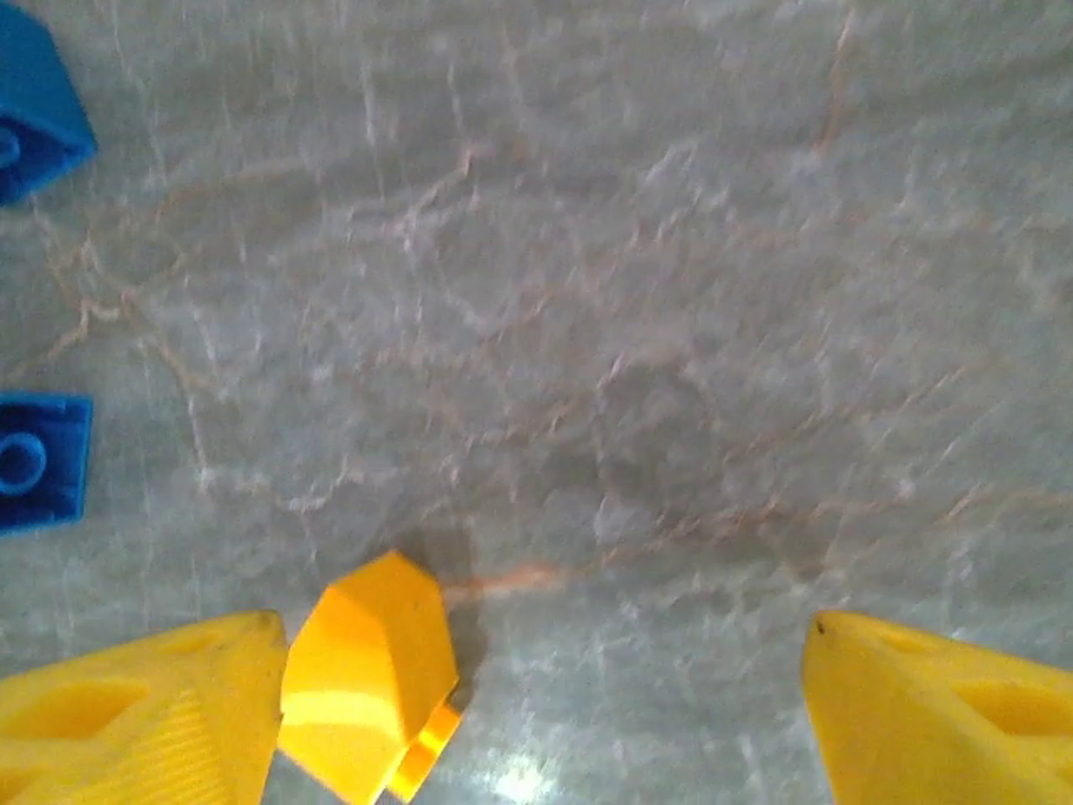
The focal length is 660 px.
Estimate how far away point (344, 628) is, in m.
0.12
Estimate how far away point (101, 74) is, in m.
0.17
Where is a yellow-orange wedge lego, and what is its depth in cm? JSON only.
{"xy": [371, 675], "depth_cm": 11.8}
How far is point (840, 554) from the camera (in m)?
0.14
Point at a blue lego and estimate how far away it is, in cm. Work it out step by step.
Pixel: (42, 426)
Endpoints: (46, 394), (46, 524)
Size in the image = 524 − 394 = 130 px
True size ≈ 3.1 cm
Distance = focal length × true size ÷ size in the image = 660 × 3.1 ÷ 130 = 15.7 cm
